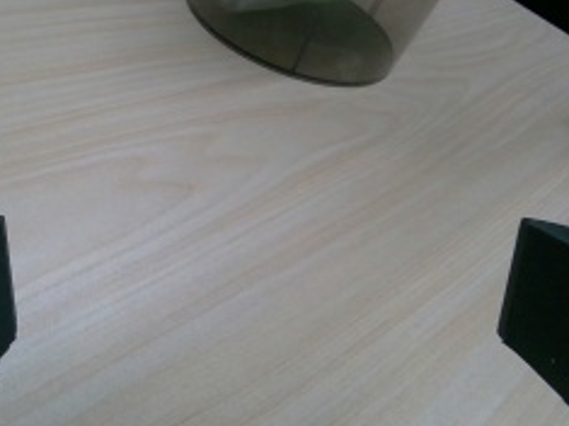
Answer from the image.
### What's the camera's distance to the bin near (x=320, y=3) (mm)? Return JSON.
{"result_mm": 268}

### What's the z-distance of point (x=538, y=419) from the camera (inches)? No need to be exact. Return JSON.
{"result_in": 8}

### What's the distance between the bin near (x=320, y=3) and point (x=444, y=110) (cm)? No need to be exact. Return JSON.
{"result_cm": 11}

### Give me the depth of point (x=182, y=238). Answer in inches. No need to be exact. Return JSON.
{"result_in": 8}

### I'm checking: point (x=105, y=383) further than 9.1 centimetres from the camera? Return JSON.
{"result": true}

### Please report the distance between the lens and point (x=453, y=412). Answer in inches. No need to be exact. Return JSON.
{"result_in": 7}

